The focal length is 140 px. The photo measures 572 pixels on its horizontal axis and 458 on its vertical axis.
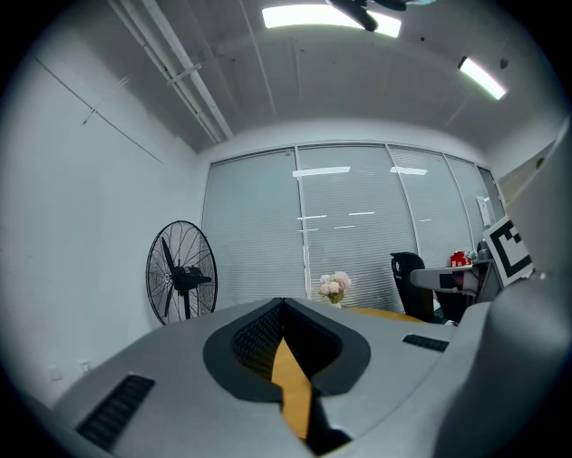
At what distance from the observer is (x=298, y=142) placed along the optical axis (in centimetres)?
146.3

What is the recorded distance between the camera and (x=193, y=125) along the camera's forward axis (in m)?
1.564

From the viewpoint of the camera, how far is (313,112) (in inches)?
62.22

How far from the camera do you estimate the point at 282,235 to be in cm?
125.6

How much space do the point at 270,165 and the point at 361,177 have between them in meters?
0.992

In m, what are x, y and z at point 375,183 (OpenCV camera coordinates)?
(0.935, -0.476, 1.246)

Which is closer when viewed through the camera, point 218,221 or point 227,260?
point 227,260

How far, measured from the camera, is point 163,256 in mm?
821

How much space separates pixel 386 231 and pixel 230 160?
1925mm

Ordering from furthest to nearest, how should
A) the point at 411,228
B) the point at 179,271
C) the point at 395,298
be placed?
the point at 411,228 → the point at 395,298 → the point at 179,271

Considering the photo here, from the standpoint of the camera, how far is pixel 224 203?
1430mm

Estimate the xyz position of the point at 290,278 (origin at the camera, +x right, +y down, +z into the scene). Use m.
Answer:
(0.039, 0.437, 1.157)

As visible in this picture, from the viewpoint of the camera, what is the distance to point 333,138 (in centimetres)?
143.2

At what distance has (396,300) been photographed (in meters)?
0.969

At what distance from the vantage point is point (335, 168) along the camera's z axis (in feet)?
4.399

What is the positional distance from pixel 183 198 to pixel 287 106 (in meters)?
1.959

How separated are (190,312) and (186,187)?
1424 mm

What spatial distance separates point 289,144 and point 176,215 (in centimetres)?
153.3

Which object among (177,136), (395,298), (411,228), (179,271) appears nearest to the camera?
(179,271)

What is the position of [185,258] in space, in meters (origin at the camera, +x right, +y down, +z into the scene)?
(-0.740, 0.213, 0.868)

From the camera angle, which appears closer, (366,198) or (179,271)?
(179,271)

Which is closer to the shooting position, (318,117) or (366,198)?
(366,198)

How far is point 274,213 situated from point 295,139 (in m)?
0.985
